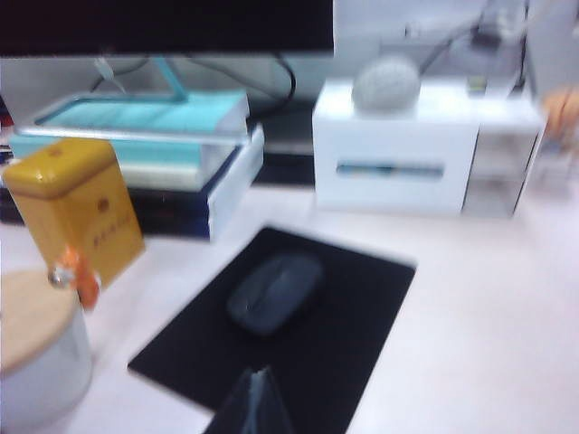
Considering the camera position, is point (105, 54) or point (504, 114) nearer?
point (504, 114)

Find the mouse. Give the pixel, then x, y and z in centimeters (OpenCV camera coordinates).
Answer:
[274,291], at (-1.7, 6.6, 35.7)

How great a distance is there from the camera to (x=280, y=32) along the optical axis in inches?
17.10

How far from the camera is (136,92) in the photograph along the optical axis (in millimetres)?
628

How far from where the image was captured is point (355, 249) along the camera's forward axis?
0.45 m

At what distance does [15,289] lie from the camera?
0.988 feet

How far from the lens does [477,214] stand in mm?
480

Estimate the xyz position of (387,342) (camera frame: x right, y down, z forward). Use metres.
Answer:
(0.077, 0.105, 0.342)

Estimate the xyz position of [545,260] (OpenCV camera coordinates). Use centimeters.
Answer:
(25.1, 4.5, 41.4)

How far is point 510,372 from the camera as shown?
312 mm

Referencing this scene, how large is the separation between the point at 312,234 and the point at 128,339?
217mm

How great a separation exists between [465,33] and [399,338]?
0.41 meters

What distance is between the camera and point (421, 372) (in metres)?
0.32

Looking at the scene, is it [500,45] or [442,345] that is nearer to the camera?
[442,345]

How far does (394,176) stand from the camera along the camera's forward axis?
0.47 meters

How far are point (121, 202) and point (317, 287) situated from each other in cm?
21.5

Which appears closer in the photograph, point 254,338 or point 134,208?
point 254,338

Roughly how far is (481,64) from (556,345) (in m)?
0.37
